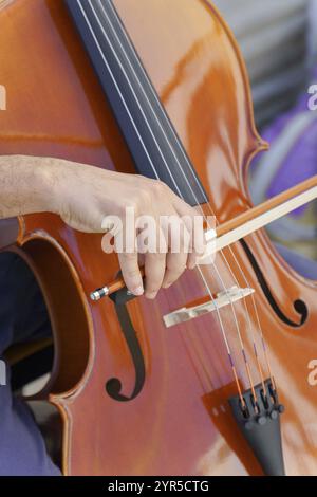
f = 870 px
object length the cello bridge at pixel (207, 306) - 3.5 inches.
